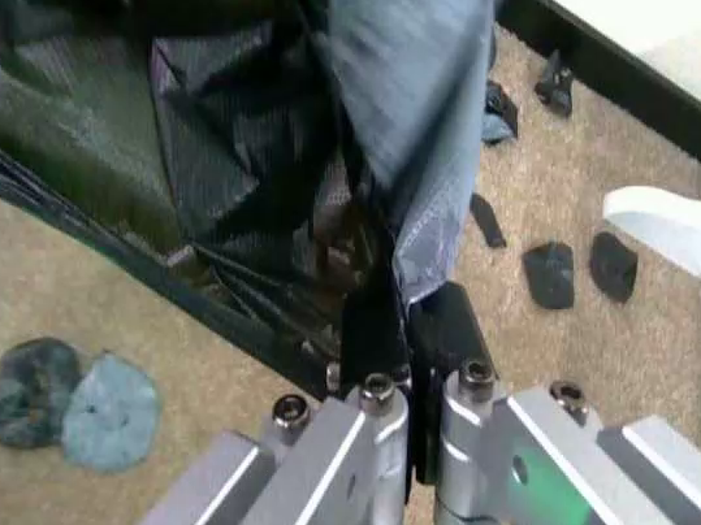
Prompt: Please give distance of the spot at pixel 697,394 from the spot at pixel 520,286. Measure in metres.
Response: Looks like 0.228 metres.

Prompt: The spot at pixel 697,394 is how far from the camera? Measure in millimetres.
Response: I'd estimate 461 millimetres.

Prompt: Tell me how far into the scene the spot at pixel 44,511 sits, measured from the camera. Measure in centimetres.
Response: Somewhere near 29.1 centimetres.

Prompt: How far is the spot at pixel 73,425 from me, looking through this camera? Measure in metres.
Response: Looks like 0.305 metres.

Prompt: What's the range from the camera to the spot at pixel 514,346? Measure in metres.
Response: Its depth is about 0.419 metres.

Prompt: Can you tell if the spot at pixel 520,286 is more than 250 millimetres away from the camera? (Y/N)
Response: Y.

